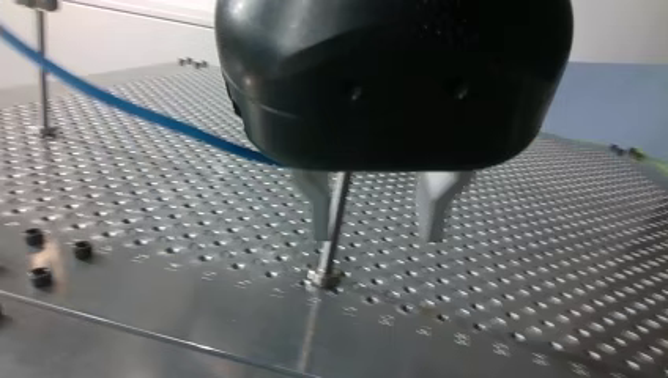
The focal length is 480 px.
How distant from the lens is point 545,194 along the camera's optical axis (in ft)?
1.647

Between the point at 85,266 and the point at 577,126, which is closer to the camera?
the point at 85,266

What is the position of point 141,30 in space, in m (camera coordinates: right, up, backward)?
(-0.570, 0.498, -1.382)

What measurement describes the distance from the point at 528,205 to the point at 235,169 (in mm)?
278

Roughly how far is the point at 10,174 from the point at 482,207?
14.80 inches

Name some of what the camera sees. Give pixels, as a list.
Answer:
- blue cable (122, 106)
- thin post (334, 229)

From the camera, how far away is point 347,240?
0.331 m

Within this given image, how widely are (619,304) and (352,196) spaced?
0.209 meters

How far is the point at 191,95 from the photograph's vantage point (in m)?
0.641

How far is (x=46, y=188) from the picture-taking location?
326 millimetres

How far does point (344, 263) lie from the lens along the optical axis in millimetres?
302

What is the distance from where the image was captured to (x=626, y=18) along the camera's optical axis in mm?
1196

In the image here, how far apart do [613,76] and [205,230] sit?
3.753 ft

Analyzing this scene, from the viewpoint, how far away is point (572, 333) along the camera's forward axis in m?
0.272

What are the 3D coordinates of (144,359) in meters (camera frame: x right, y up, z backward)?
(-0.081, -0.065, -0.200)

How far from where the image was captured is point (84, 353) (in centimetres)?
19.6

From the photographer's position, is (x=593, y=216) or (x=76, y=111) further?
(x=76, y=111)

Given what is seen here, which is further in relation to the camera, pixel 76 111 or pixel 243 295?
pixel 76 111
